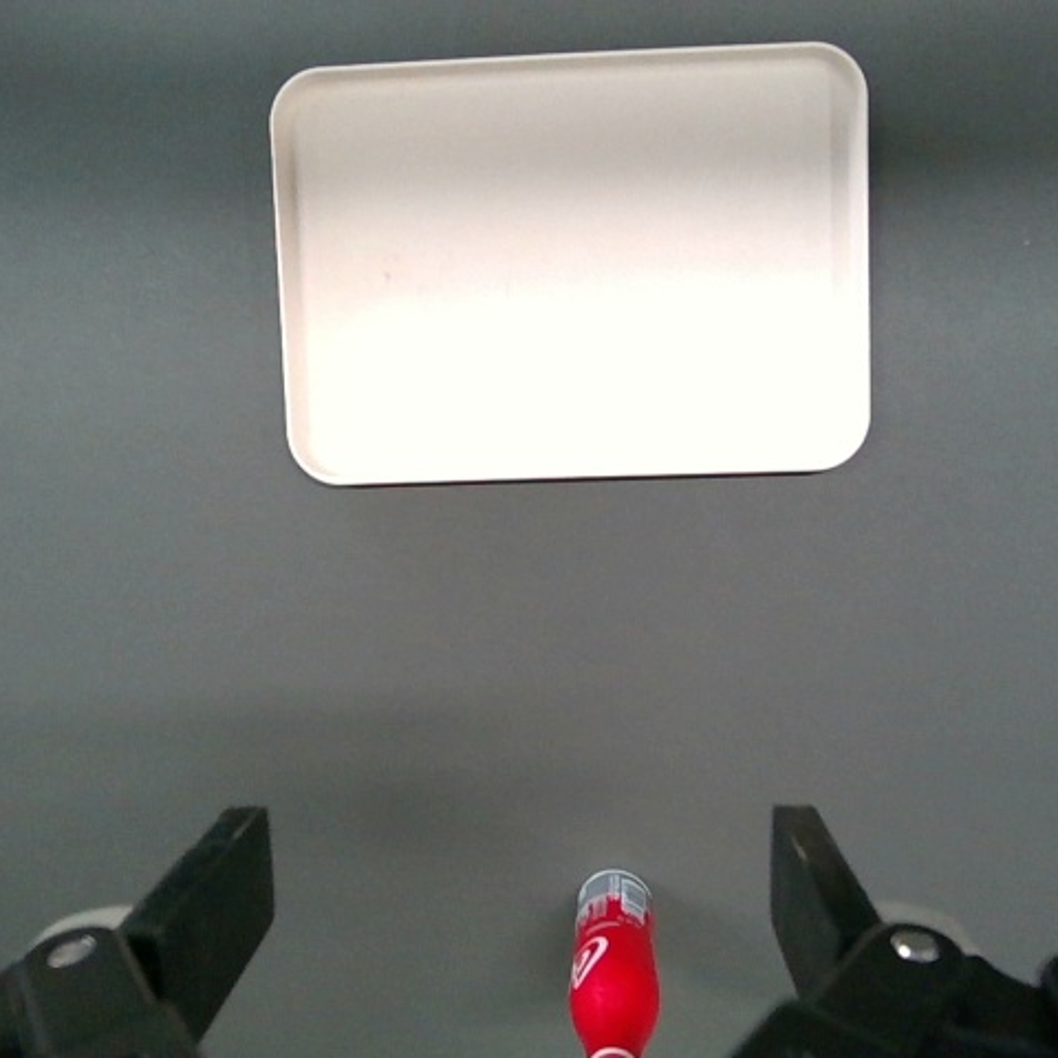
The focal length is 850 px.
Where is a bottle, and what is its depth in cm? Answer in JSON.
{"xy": [611, 968], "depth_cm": 47.7}
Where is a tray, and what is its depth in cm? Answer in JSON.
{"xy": [563, 265], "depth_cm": 54.7}
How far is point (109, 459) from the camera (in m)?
0.570
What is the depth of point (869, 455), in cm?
55.2
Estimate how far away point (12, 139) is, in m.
0.551
